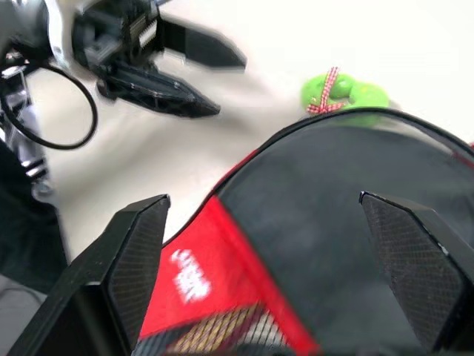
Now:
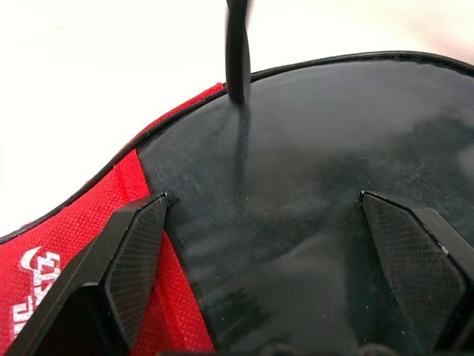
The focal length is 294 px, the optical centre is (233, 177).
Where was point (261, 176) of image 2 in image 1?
[279, 208]
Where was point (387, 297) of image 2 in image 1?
[347, 268]
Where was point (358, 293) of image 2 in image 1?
[332, 267]
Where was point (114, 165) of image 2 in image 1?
[200, 209]
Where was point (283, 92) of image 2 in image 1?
[290, 157]
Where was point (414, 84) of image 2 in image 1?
[374, 142]
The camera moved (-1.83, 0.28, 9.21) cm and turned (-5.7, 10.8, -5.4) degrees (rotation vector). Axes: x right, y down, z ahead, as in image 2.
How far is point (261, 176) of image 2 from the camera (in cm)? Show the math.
In image 1: (279, 208)
Lens distortion: small
Corrected for the turn = (279, 208) rotated by (5.7, -10.8, 5.4) degrees = (221, 180)
Parallax in x = 221 - 261 = -40 px
Pixels from centre = 221 - 233 = -12 px
Depth = (focal length * move right - pixels from centre * move ahead) / parallax = (294 * (-1.83) - (-12) * 9.21) / (-40) = (-538.02 - (-110.52)) / (-40) = -427.5 / (-40) = 10.7 cm
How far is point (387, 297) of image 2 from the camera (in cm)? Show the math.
In image 1: (347, 268)
Lens distortion: small
Corrected for the turn = (347, 268) rotated by (5.7, -10.8, 5.4) degrees = (278, 240)
Parallax in x = 278 - 387 = -109 px
Pixels from centre = 278 - 233 = 45 px
Depth = (focal length * move right - pixels from centre * move ahead) / parallax = (294 * (-1.83) - 45 * 9.21) / (-109) = (-538.02 - 414.45) / (-109) = -952.47 / (-109) = 8.7 cm
